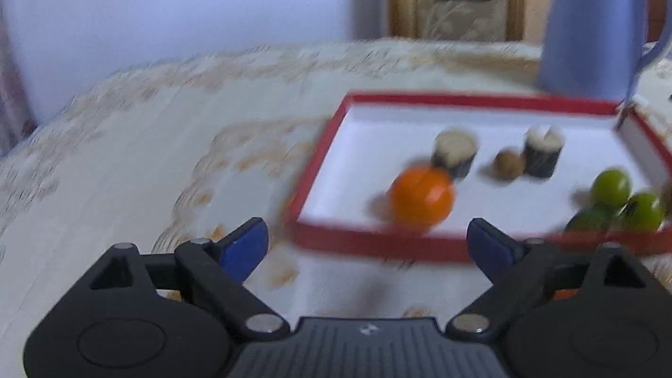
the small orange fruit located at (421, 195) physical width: 4.4 cm
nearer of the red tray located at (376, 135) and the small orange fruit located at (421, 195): The small orange fruit
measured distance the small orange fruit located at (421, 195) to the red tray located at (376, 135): 13.5 cm
